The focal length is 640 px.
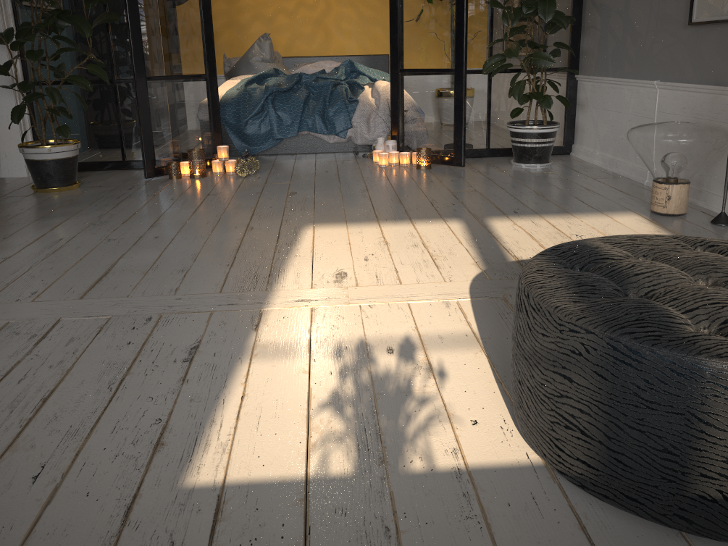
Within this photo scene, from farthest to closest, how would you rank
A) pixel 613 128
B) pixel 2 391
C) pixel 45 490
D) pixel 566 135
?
pixel 566 135
pixel 613 128
pixel 2 391
pixel 45 490

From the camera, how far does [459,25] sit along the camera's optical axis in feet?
13.5

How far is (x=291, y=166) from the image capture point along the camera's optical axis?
4.64 meters

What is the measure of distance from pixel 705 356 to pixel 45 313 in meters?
1.90

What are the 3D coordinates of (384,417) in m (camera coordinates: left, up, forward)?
(-0.05, -0.32, 1.45)

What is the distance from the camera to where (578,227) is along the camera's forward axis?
2904 millimetres

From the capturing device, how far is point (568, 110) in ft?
15.6

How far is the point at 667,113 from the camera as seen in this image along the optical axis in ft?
11.5

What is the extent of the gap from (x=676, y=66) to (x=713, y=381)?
2963 mm

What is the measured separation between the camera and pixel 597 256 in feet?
4.60

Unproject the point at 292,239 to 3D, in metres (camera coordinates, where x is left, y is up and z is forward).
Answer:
(0.32, 0.15, 2.83)

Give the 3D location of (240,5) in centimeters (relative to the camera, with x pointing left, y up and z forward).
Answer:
(134, 291, 679)

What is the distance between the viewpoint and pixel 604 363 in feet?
3.50

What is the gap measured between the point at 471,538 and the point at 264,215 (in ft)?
7.81

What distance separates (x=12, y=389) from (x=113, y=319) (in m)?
0.44

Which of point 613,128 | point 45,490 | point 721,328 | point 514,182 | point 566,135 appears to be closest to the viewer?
point 721,328

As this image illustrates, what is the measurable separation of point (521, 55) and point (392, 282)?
303 cm

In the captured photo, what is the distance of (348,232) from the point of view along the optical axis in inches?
114

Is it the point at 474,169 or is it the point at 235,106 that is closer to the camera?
the point at 474,169

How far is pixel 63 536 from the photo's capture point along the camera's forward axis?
3.71 ft

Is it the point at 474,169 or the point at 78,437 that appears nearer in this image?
the point at 78,437

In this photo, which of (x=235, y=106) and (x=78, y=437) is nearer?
(x=78, y=437)

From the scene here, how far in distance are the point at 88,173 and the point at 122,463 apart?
12.3ft
